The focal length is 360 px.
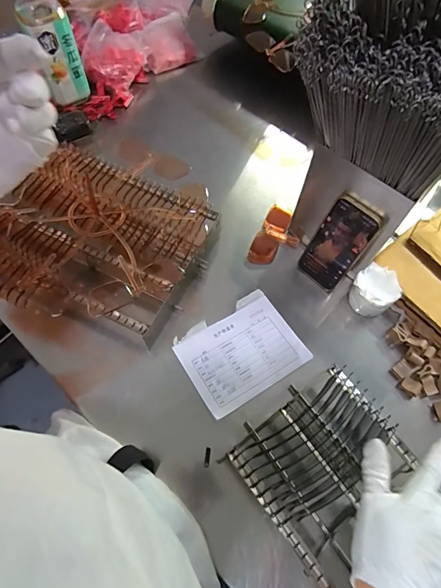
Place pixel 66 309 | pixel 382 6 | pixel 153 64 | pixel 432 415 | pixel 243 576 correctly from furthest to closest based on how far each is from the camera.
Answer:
pixel 153 64 → pixel 66 309 → pixel 432 415 → pixel 243 576 → pixel 382 6

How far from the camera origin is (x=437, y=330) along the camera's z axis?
0.565 metres

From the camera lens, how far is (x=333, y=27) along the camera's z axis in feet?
1.259

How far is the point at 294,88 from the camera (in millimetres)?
930

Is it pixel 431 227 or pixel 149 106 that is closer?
pixel 431 227

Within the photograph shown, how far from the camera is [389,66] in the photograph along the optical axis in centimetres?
36.4

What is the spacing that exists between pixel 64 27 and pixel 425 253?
2.486 feet

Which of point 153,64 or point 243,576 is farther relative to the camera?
point 153,64

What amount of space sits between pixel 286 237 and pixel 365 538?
18.56 inches

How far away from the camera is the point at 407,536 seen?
11.68 inches

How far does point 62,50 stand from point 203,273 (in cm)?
50.9

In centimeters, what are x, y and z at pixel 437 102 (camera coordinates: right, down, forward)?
(20.8, -18.4, 34.8)

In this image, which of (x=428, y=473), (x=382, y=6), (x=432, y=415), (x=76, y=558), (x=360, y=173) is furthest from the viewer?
(x=360, y=173)

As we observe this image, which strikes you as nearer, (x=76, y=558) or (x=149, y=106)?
(x=76, y=558)

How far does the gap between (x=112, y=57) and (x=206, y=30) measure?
27.5cm

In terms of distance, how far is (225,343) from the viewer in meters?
0.560

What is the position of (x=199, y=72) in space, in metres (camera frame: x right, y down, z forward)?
(-0.056, -0.592, 0.969)

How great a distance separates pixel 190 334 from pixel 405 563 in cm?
37.1

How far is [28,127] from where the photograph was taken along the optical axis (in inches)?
10.88

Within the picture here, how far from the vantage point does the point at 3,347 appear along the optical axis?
1125 millimetres

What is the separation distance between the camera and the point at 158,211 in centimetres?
54.6

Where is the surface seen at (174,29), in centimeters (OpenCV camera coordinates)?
(-11.5, -66.3, 91.0)

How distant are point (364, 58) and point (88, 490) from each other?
47.2 cm
